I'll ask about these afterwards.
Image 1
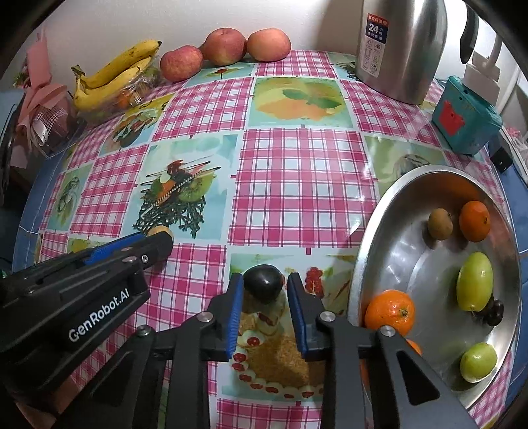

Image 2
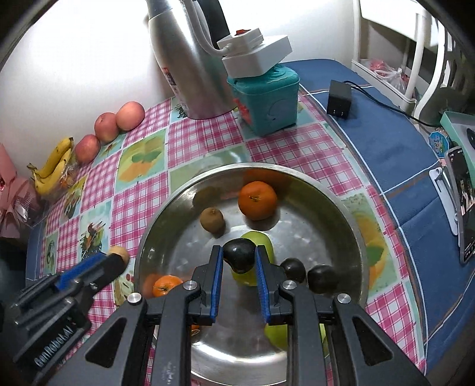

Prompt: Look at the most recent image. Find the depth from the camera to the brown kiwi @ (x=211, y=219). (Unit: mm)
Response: Approx. 188mm.

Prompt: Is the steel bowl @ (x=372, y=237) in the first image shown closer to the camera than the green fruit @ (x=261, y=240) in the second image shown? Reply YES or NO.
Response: YES.

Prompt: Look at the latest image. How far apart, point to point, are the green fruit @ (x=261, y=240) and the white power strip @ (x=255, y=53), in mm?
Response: Approx. 190mm.

